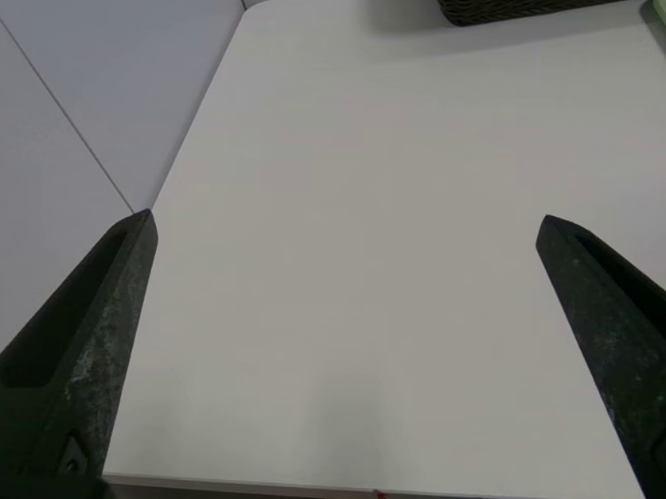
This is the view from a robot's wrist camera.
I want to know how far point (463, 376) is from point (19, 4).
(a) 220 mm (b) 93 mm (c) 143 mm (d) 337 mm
d
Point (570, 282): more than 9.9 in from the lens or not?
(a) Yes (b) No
b
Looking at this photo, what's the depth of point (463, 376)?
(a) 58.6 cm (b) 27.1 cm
b
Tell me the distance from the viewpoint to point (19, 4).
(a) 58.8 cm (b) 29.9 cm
b
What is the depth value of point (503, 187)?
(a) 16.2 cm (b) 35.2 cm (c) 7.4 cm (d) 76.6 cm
b
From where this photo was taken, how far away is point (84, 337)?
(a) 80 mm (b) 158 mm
a
